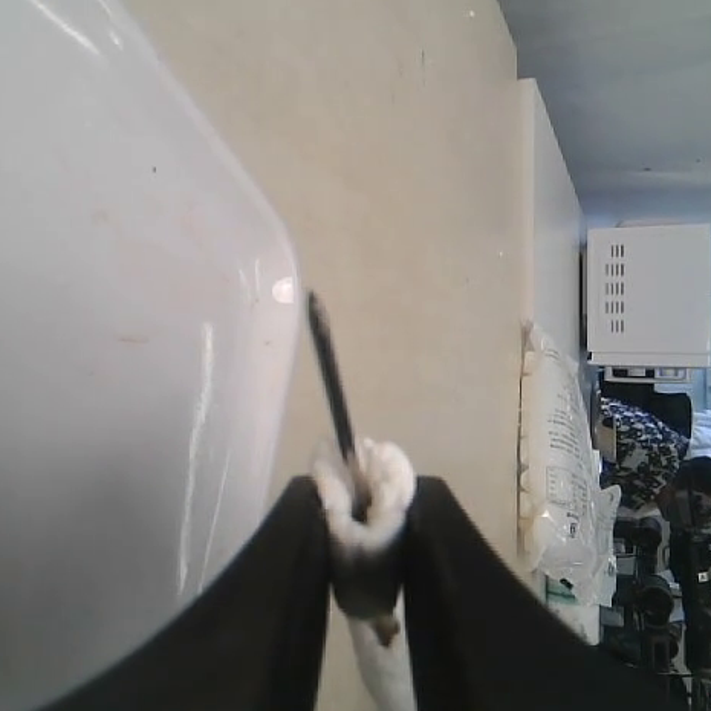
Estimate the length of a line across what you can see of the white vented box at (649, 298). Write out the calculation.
Physical size ≈ 28.8 cm
Edge pixels: (649, 227), (649, 367)
Apparent size = 367 − 227 = 140 px
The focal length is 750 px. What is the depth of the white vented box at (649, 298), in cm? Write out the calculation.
Distance from the camera = focal length × physical size / apparent size = 750 × 28.8 / 140 = 154.3 cm
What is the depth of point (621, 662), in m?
1.60
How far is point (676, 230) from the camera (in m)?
1.53
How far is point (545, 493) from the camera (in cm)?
79.0
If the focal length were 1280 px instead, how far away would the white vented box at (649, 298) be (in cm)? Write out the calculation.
Distance from the camera = focal length × physical size / apparent size = 1280 × 28.8 / 140 = 263.3 cm
